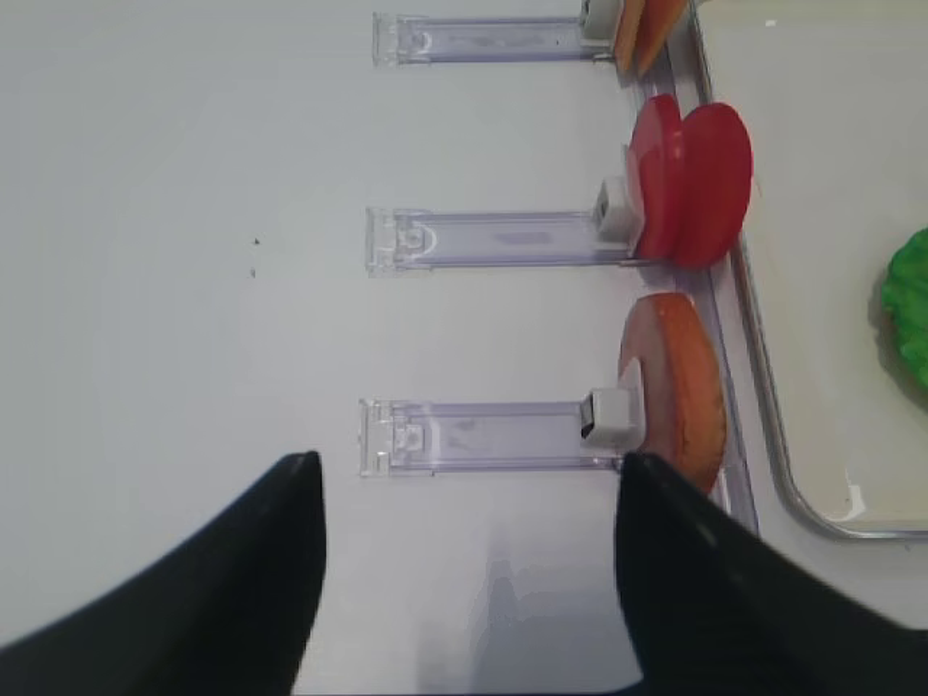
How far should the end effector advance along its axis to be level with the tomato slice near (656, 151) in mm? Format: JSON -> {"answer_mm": 240}
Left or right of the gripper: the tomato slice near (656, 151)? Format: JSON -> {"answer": "right"}
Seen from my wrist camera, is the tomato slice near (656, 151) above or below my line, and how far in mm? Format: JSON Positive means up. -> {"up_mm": 19}
